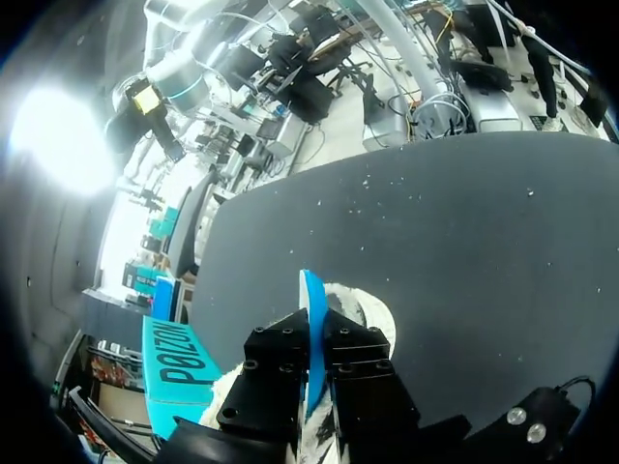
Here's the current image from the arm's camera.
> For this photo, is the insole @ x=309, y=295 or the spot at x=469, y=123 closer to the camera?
That would be the insole @ x=309, y=295.
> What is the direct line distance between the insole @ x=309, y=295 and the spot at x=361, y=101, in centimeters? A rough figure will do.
Roughly 202 cm in a straight line.
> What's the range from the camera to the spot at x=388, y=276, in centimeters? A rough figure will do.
Looks like 17 cm.
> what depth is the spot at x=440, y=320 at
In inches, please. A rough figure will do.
The camera is 5 in from the spot at x=440, y=320.
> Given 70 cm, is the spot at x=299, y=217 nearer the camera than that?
Yep
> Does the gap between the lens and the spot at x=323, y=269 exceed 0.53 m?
Nope
